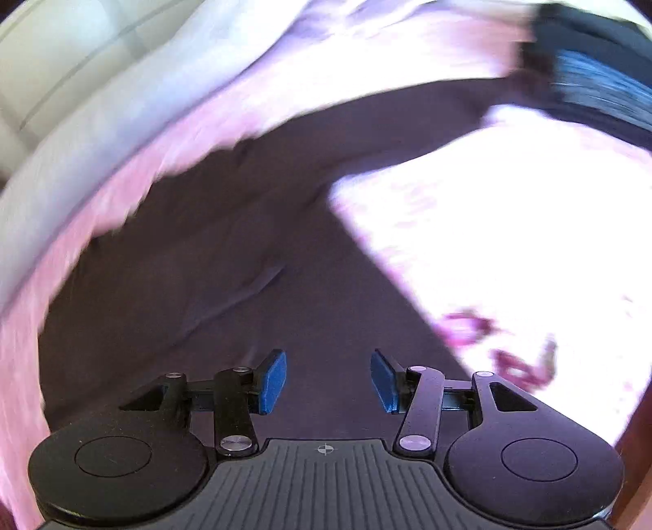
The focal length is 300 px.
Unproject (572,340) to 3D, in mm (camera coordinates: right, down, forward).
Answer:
(190, 44, 178)

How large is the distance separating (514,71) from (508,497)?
1.917 feet

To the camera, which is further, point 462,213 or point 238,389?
point 462,213

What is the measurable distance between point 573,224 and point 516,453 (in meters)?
0.277

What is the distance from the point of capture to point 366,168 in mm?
300

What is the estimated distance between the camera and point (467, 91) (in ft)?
1.106

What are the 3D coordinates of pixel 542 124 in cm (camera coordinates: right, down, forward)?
(28.1, -21.0, 28.5)

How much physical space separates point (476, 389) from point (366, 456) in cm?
4.4

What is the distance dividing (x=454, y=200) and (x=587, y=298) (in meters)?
0.153

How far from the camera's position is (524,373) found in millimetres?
180

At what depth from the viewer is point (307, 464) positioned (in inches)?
2.00

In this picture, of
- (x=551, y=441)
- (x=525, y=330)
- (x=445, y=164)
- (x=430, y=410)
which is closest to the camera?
(x=551, y=441)

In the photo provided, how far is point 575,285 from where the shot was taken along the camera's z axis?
0.641ft

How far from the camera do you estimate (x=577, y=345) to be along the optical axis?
0.175 metres

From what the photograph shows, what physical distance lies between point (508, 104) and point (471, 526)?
1.504ft

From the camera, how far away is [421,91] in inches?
13.88

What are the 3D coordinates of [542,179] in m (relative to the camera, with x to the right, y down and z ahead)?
(0.225, -0.110, 0.249)

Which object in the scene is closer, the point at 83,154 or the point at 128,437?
the point at 128,437

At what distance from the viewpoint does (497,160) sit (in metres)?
0.271

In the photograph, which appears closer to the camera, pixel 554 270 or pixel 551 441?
pixel 551 441

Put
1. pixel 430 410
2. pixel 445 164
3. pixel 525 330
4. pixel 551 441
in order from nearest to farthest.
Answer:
pixel 551 441, pixel 430 410, pixel 525 330, pixel 445 164

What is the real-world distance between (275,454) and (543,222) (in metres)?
0.287

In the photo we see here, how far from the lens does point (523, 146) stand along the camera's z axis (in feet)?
0.898
